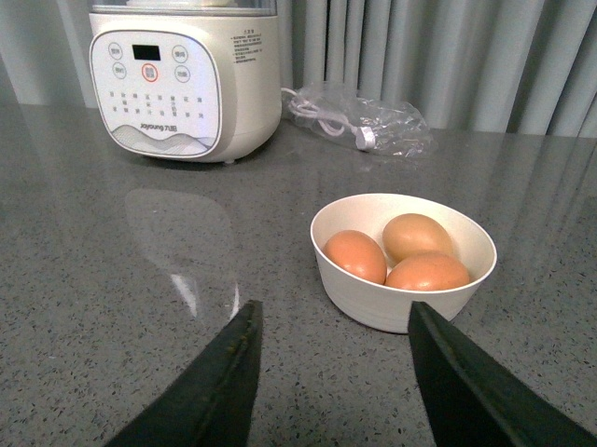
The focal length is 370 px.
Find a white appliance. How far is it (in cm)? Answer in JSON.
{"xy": [185, 72], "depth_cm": 37.4}
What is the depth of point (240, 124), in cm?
42.1
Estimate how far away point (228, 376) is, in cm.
7.0
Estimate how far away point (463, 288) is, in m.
0.197
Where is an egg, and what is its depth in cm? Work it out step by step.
Pixel: (349, 249)
Opposite edges: (329, 239), (386, 267)
Span in pixels = √((386 - 329)² + (267 - 239)²) = 64 px
Actual span ≈ 4.2 cm
Depth = focal length · actual span / span in pixels = 370 · 4.2 / 64 = 24.3 cm
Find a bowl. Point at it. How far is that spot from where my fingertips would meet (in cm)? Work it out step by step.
Where the fingertips would meet: at (328, 311), depth ≈ 10.0 cm
Bowl: at (378, 306), depth ≈ 21.0 cm
Forward = object depth - fingertip depth = 21.0 - 10.0 = 11.0 cm
Right of the fingertips ≈ 3.7 cm
Down from the fingertips ≈ 2.2 cm
Distance = √(forward² + right² + down²) = √(11.0² + 3.7² + 2.2²) = 11.8 cm
